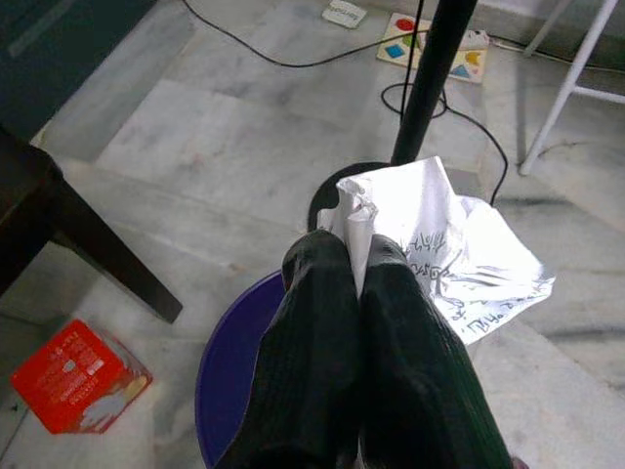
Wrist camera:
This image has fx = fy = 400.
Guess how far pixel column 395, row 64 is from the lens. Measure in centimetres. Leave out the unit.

98.4

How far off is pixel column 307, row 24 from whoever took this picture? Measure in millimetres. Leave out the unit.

1043

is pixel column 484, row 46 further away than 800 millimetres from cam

Yep.

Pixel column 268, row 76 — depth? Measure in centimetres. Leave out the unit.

95.4

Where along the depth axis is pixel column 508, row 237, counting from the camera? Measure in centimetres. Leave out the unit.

11.5

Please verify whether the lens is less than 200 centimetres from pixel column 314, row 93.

Yep.

